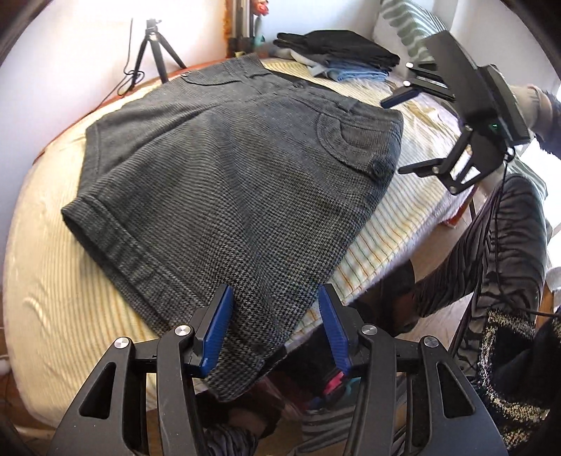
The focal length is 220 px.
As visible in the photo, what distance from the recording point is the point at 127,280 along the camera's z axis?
0.144 metres

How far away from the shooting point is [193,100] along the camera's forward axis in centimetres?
25.7

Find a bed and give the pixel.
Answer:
(42,280)

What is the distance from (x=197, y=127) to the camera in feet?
0.677

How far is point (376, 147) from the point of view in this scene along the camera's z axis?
0.680 ft

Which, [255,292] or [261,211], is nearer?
[255,292]

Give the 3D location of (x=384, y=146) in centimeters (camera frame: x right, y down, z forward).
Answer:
(11.9, -9.8, 20.6)

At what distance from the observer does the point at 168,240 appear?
156mm

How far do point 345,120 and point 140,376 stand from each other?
11.88 inches

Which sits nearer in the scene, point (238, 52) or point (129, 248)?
point (129, 248)

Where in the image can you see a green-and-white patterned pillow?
[403,31]

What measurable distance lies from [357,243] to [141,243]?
0.612 feet

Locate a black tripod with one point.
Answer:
[156,48]

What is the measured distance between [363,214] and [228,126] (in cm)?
16.6

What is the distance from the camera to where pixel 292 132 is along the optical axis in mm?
218

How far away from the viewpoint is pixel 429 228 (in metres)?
0.207

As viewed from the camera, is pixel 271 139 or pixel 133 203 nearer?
pixel 133 203

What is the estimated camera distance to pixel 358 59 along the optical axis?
0.332 m

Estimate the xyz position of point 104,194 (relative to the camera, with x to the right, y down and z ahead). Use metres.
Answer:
(-0.164, -0.037, 0.154)

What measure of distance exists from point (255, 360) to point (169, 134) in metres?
0.233

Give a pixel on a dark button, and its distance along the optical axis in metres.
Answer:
[379, 167], 0.192 metres
